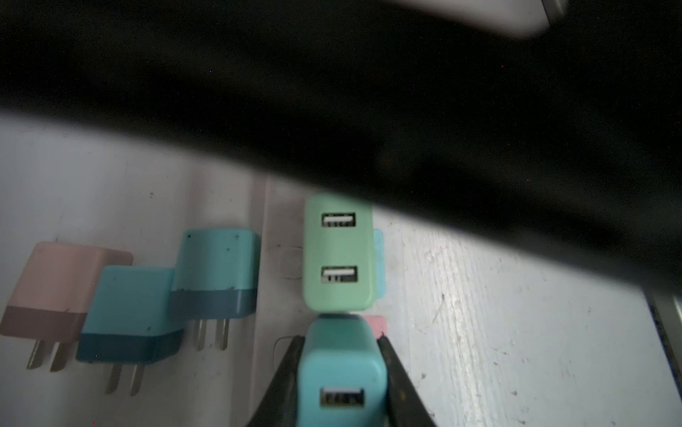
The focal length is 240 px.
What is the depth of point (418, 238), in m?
0.162
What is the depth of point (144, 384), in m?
0.139
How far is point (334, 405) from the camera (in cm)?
6.9
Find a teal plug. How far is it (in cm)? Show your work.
Location: (342, 367)
Opposite edges: (298, 370), (386, 370)
Span in pixels = 386 - 298 = 88 px
Physical span: about 2.6 cm
Distance from the camera = focal length * physical span / span in pixels = 240 * 2.6 / 88 = 7.1 cm
